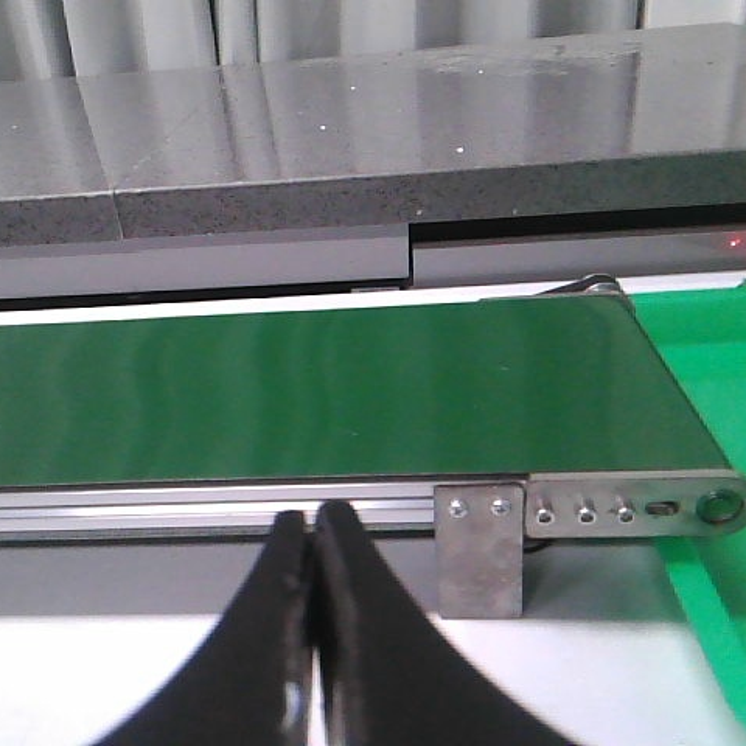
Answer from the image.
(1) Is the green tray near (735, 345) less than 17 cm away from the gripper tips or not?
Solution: No.
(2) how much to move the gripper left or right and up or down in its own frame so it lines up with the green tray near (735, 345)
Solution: 25.7 cm to the right; 8.6 cm down.
